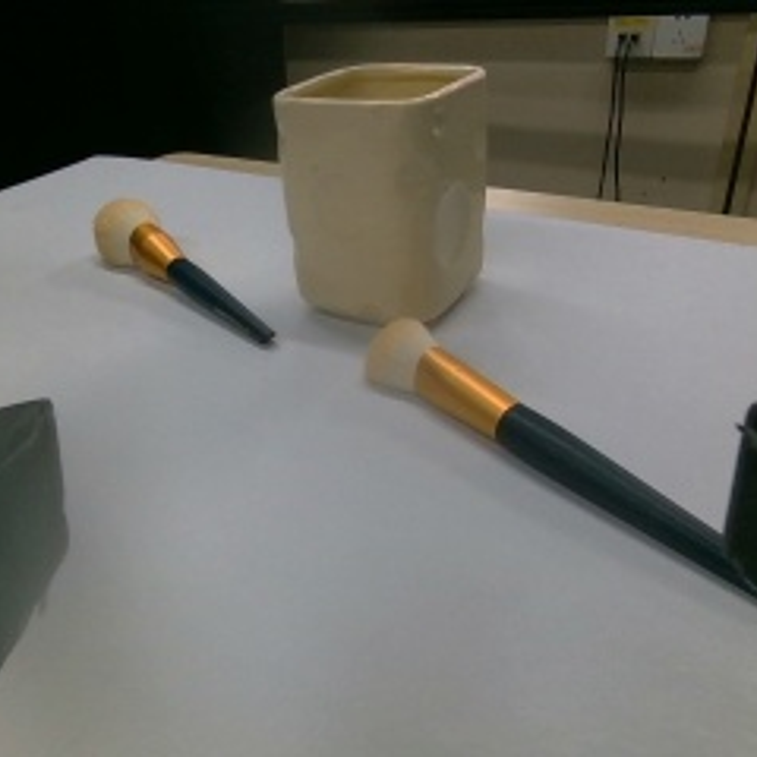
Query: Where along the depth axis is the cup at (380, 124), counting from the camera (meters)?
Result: 0.278 meters
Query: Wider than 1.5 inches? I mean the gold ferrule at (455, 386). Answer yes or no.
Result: no
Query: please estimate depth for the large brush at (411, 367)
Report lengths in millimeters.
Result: 282 millimeters
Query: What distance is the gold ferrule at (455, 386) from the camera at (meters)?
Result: 0.266 meters
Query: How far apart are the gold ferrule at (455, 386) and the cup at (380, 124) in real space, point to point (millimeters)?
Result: 111 millimeters
